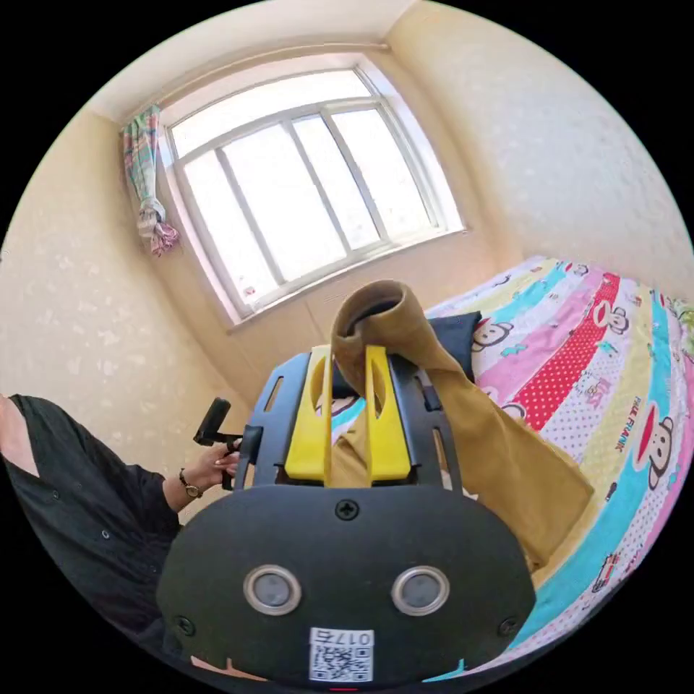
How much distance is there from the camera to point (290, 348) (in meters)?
1.414

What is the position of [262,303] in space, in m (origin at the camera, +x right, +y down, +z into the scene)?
(-0.598, -0.363, 1.365)

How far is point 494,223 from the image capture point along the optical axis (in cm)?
122.0

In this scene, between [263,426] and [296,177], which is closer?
[263,426]

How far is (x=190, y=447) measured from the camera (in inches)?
32.37

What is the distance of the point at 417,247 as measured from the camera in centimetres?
129.4

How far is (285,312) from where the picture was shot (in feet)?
4.299

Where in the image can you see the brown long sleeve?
(470, 434)

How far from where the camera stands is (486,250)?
1368 mm

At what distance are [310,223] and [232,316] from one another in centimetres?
86.9

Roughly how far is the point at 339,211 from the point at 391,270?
24.07 inches

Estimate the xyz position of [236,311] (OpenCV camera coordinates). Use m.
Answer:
(-0.786, -0.305, 1.321)

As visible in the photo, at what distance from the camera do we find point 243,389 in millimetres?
1468

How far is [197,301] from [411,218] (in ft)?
5.930

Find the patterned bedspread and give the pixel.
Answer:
(614, 362)

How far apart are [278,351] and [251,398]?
48.7 cm

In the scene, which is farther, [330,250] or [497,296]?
[330,250]

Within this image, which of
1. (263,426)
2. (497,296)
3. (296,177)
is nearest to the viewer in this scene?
(263,426)

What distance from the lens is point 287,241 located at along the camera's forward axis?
1.303 meters
